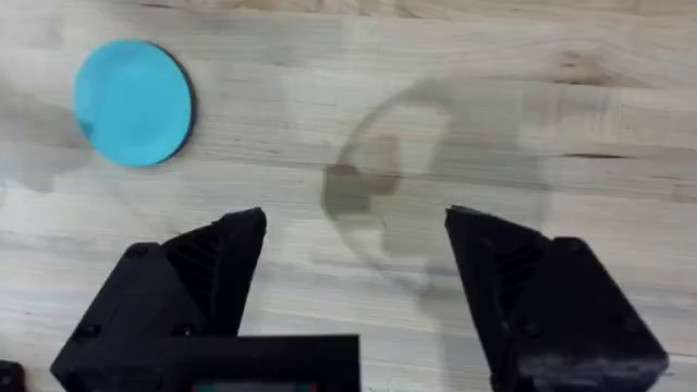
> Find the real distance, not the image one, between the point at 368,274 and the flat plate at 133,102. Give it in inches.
10.7 inches
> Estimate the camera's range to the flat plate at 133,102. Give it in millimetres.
370 millimetres
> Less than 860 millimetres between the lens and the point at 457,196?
yes
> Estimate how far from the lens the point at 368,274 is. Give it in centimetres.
37.6 centimetres
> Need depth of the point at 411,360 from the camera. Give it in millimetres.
385 millimetres
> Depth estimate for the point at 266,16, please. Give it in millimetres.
349 millimetres
